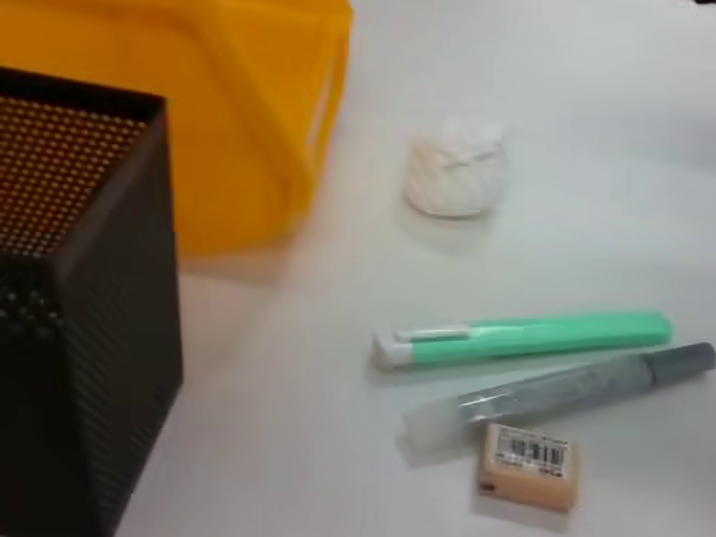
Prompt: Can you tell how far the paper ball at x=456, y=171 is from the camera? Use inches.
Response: 17 inches.

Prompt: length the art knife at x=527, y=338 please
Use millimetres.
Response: 122 millimetres.

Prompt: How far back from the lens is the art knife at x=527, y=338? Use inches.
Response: 12 inches.

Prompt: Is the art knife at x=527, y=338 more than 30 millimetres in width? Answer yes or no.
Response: No.

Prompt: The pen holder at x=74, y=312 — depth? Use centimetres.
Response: 19 centimetres.

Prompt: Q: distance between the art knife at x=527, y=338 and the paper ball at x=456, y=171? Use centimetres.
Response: 14 centimetres.

